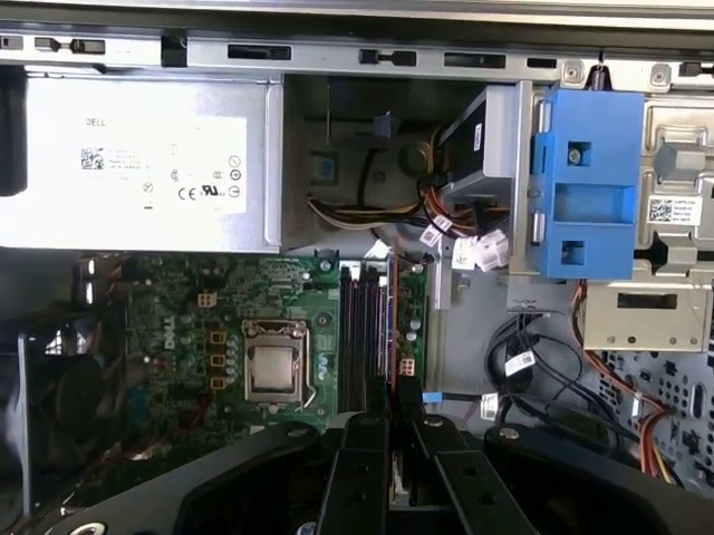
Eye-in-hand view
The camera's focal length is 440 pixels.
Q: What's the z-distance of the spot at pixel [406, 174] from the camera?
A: 13.8 inches from the camera.
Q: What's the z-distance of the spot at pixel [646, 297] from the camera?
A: 8.1 inches from the camera.
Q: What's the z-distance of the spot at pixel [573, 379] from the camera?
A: 14.5 inches from the camera.
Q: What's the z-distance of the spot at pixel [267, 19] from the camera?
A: 7.1 inches from the camera.
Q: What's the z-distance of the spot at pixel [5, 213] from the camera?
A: 7.8 inches from the camera.
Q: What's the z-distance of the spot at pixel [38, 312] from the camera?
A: 9.5 inches from the camera.
